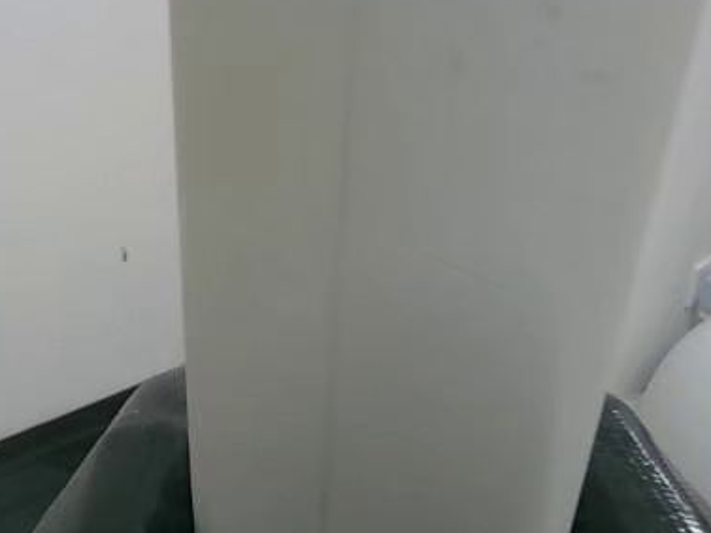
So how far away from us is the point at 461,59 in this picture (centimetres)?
5.6 centimetres
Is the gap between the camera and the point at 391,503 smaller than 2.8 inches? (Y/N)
Y
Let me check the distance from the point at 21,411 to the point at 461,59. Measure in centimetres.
55.3 centimetres
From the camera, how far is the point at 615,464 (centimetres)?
6.5 centimetres
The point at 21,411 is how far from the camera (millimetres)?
533 millimetres
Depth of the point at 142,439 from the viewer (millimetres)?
65 millimetres
